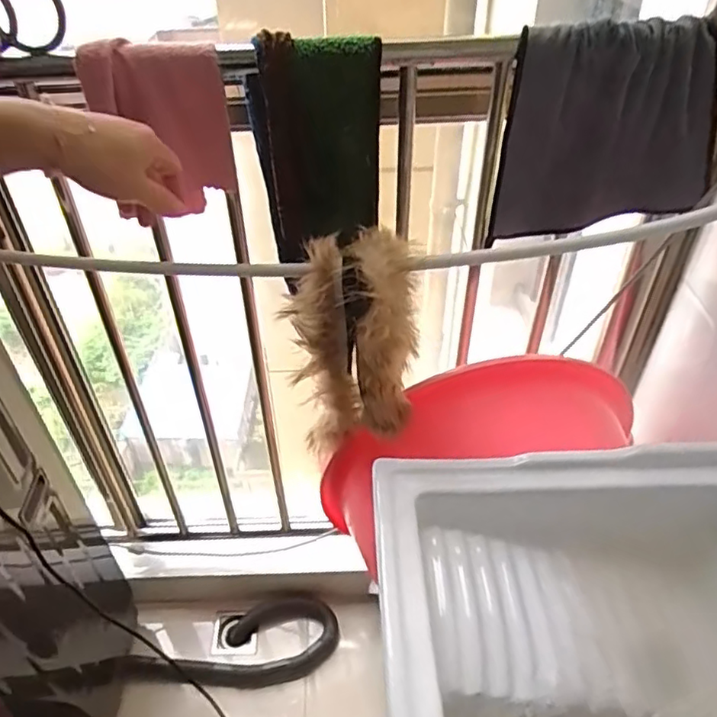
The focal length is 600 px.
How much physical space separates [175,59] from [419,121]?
322 millimetres

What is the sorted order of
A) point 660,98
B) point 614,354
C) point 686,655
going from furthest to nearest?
point 614,354 → point 660,98 → point 686,655

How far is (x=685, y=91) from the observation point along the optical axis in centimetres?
73.2

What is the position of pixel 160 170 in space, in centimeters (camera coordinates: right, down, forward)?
(-16.5, -15.7, 49.8)

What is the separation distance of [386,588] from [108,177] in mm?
490

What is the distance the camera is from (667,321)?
109.6 cm

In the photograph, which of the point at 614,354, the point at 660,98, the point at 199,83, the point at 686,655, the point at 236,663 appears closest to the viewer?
the point at 686,655

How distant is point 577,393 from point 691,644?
14.99 inches

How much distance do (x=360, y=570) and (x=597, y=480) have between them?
76.4cm

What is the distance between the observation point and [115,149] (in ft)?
1.441

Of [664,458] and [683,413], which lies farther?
[683,413]

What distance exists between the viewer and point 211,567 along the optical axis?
139.7 cm

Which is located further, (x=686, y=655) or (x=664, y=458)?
(x=664, y=458)

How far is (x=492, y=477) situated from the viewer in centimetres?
75.9

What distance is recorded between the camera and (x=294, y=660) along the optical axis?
52.45 inches

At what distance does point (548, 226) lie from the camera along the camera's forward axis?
846 mm

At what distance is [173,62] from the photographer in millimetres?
757

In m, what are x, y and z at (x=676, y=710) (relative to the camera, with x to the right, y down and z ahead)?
(0.324, 0.360, 0.628)

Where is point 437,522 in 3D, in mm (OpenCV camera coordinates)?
(96, 200, 742)

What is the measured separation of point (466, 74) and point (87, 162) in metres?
0.510

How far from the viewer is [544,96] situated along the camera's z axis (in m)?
0.749

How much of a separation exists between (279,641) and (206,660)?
0.245 metres

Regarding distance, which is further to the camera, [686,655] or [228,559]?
[228,559]
